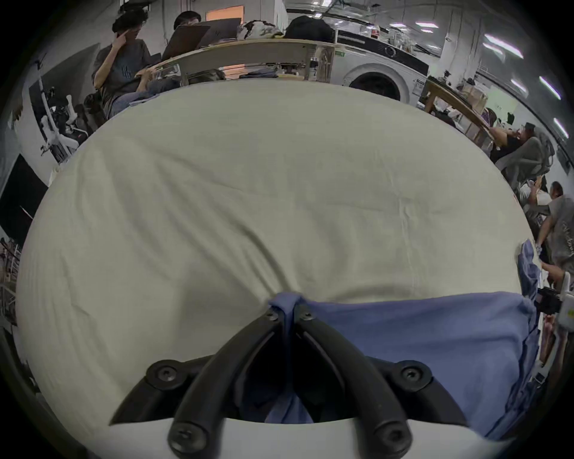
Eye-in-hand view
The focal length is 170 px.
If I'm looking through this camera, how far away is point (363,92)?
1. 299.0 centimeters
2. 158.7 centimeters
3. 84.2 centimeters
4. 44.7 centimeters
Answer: 4.
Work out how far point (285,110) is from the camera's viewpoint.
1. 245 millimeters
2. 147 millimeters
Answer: 1.
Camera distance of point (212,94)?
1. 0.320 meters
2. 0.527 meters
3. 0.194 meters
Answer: 1.
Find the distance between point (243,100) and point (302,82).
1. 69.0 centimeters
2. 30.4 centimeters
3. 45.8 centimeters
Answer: 2.
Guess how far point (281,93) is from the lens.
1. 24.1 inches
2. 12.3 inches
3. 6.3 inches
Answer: 2.
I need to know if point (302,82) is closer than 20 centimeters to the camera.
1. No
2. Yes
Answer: 1.
